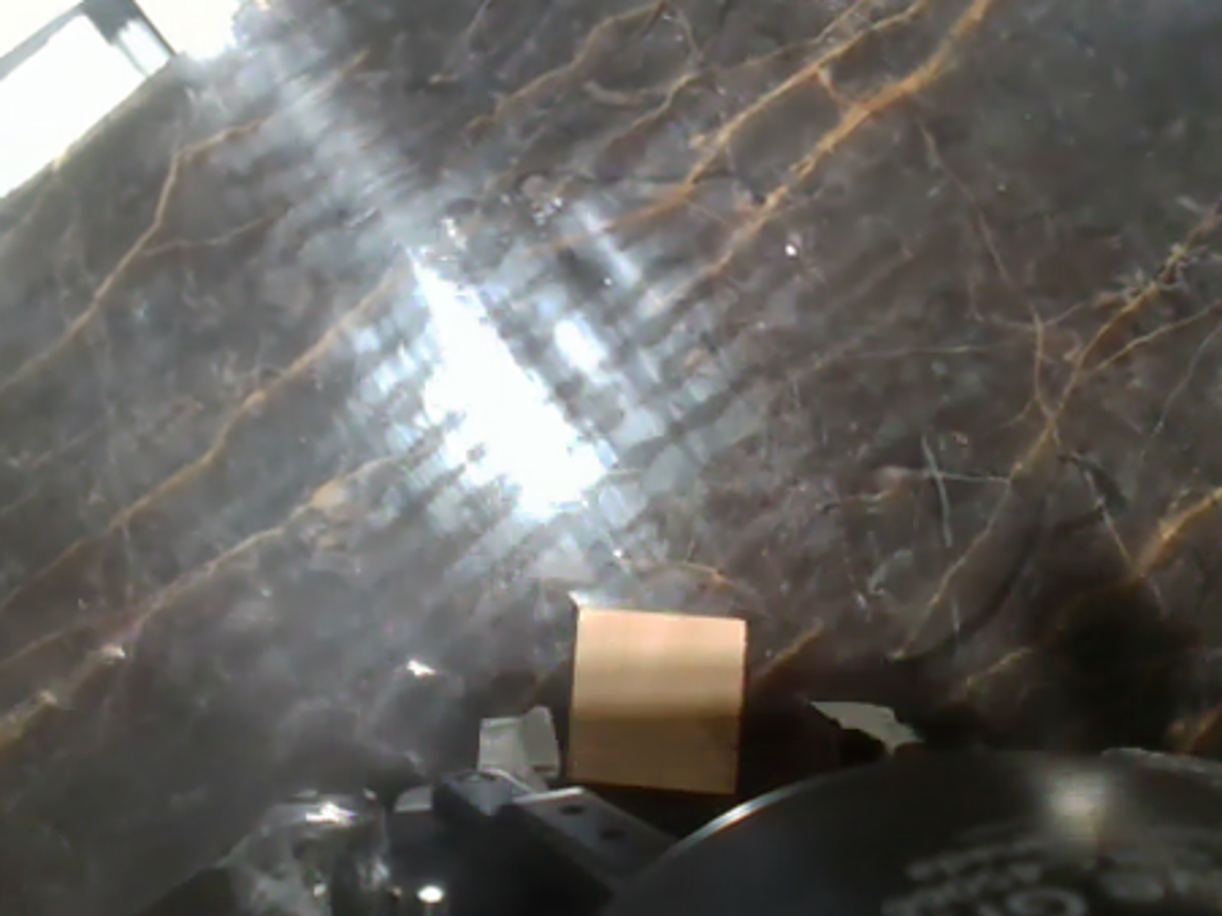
1. The light-tan wooden block at (x=654, y=714) — how wide is it in reality? Measure in centimeters.
2.9 cm
2. What distance is the light-tan wooden block at (x=654, y=714) from the camera at? Measure in centimeters.
21.1 cm
